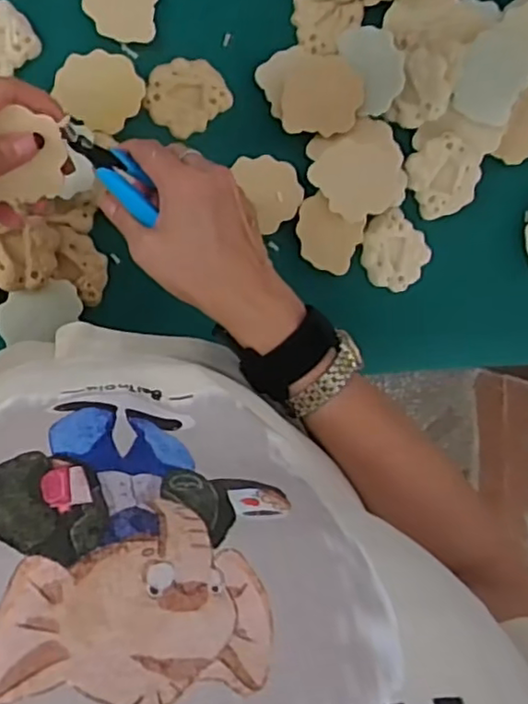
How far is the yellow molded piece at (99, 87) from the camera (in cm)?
48.0
